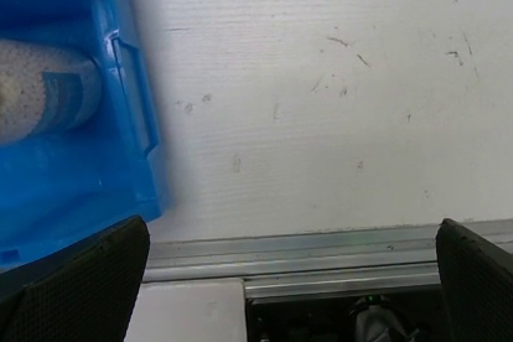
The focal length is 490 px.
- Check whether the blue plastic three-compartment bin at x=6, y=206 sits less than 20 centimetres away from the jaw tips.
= No
